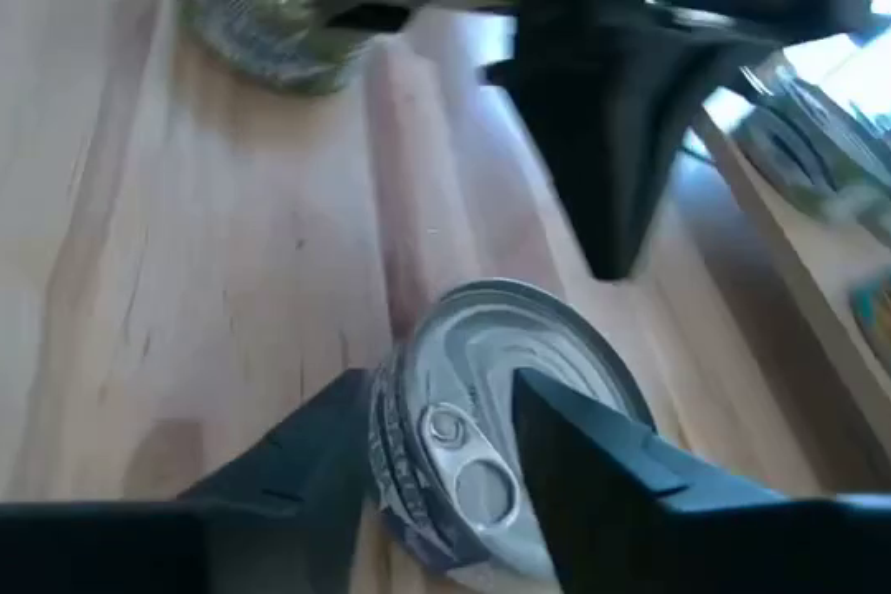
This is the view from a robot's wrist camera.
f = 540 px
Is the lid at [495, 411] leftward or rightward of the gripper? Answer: The answer is right.
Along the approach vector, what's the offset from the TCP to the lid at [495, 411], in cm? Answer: Roughly 2.9 centimetres.
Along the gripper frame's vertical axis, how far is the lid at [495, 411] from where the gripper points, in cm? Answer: It's 2.3 centimetres down.
